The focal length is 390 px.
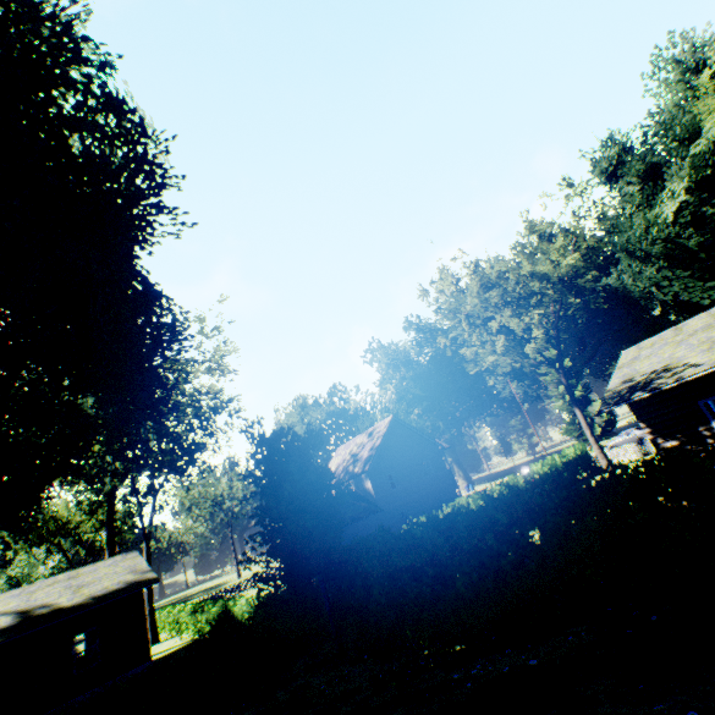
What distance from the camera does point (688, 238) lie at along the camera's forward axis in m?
43.9

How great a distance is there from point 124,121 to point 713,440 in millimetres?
24599

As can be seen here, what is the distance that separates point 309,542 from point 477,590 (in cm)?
603

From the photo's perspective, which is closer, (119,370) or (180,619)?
(119,370)

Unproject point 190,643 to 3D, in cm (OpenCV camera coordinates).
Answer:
(-1142, 1953, 2769)

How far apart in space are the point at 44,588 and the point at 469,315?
34230 mm

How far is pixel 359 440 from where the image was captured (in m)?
43.4

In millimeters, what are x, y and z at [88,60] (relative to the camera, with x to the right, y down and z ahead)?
(-7053, -7808, 10170)

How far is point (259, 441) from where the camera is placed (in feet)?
51.3

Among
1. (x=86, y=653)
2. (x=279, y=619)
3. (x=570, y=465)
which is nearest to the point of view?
(x=279, y=619)

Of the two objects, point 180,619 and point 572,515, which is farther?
point 180,619

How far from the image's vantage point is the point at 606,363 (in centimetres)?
7259

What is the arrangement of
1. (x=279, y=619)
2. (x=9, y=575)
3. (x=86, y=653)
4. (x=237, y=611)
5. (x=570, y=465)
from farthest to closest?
(x=9, y=575) → (x=570, y=465) → (x=86, y=653) → (x=237, y=611) → (x=279, y=619)

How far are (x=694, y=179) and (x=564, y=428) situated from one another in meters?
34.4

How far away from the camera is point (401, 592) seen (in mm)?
12334

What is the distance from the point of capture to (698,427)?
1379 centimetres

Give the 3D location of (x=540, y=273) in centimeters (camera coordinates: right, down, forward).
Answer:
(1419, -653, 2972)

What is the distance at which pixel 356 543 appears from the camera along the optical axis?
16.5 metres

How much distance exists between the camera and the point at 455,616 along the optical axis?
11385 millimetres

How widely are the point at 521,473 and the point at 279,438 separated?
20.1m

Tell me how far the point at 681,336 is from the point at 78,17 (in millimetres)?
25596

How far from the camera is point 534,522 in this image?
29.1 ft

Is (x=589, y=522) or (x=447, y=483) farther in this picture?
(x=447, y=483)
